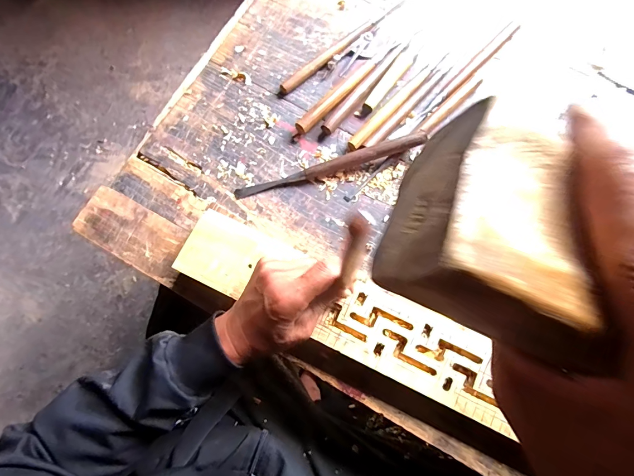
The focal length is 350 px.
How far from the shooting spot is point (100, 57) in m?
1.05

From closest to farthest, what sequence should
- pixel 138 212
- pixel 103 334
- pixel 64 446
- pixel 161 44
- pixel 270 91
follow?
pixel 64 446 < pixel 138 212 < pixel 270 91 < pixel 103 334 < pixel 161 44

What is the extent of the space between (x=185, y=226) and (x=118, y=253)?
0.285ft

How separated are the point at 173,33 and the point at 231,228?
995 mm

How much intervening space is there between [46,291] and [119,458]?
0.73 m

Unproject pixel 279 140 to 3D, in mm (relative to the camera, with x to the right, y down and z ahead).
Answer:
(-51, -133, 483)

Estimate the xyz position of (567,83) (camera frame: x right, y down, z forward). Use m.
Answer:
(0.357, -0.219, 0.511)

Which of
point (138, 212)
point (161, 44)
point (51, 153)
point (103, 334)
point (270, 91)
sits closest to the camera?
point (138, 212)

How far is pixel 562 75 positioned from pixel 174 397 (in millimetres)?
647

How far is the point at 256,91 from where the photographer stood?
1.650ft

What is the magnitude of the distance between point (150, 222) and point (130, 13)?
1098 millimetres

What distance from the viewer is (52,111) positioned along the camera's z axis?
1020mm

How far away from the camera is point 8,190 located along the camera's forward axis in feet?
3.14

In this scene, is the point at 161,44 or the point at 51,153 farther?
the point at 161,44

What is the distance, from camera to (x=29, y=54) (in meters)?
1.07

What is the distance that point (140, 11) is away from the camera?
3.849ft

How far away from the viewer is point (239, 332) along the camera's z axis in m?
0.33

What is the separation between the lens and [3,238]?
0.92 metres

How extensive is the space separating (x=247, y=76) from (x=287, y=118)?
3.44 inches

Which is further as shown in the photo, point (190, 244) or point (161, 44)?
point (161, 44)

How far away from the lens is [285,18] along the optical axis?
53.4cm

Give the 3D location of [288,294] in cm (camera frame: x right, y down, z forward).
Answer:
(-2.6, 5.0, 30.9)

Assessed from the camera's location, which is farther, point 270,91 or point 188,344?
point 270,91
